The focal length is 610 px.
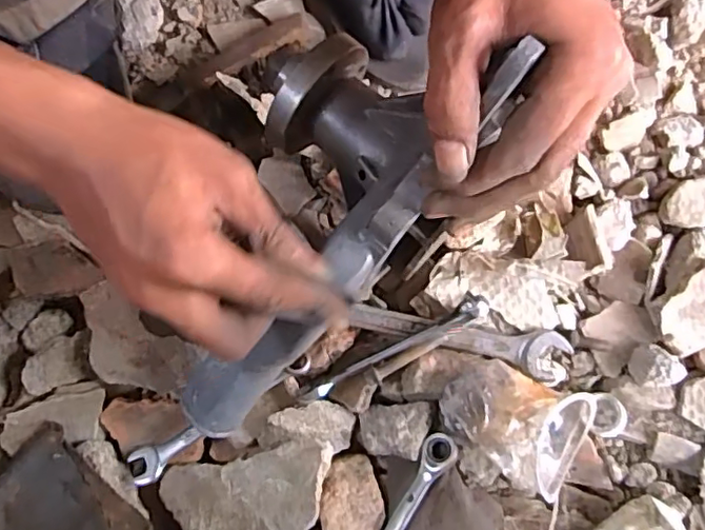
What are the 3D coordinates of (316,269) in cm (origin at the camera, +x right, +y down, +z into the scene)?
(-1.8, 0.2, 28.9)

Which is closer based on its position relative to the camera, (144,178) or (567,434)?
(144,178)

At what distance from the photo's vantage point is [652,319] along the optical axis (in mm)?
421

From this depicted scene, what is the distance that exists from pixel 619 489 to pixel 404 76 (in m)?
0.321

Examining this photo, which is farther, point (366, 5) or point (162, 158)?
point (366, 5)

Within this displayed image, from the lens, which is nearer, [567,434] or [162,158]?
[162,158]

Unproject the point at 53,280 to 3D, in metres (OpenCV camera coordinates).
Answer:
(-0.214, 0.011, 0.430)

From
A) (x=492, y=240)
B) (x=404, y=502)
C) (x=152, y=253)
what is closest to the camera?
(x=152, y=253)

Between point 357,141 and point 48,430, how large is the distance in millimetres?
284

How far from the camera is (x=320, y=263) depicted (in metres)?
0.291

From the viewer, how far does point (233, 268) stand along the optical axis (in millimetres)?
259

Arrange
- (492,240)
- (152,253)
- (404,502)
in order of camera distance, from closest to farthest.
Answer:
1. (152,253)
2. (404,502)
3. (492,240)

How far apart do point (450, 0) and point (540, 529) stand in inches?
12.83

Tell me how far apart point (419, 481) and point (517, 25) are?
27.7 cm

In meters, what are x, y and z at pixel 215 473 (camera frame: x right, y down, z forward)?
(-0.091, 0.137, 0.398)

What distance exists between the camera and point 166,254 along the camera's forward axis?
9.76 inches

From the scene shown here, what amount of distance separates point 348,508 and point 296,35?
1.071 feet

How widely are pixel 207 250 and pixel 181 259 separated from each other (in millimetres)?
12

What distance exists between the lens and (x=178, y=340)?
1.367 ft

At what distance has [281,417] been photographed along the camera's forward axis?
40.6 centimetres

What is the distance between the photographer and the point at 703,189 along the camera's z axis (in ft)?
1.431

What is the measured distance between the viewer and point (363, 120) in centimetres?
32.6

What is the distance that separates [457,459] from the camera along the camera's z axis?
0.395 metres
